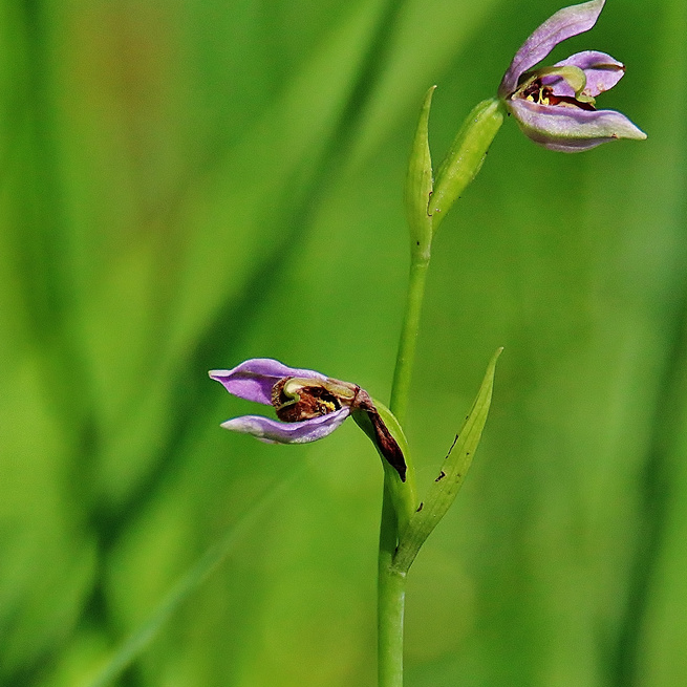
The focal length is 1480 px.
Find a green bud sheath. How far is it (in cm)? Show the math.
Location: (419, 184)
Edges: (416, 256), (428, 88)
Size in pixels = sqrt((428 - 416)**2 + (256 - 88)**2) = 168 px
True size ~ 2.0 cm
Depth = focal length * true size / size in pixels = 1480 * 2.0 / 168 = 17.6 cm
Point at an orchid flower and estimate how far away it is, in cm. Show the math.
Location: (303, 407)
Edges: (209, 373), (396, 441)
Size in pixels = sqrt((396 - 209)**2 + (441 - 373)**2) = 199 px
True size ~ 2.3 cm
Depth = focal length * true size / size in pixels = 1480 * 2.3 / 199 = 17.1 cm
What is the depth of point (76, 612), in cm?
22.8
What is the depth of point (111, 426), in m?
0.236
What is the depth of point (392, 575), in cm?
17.5
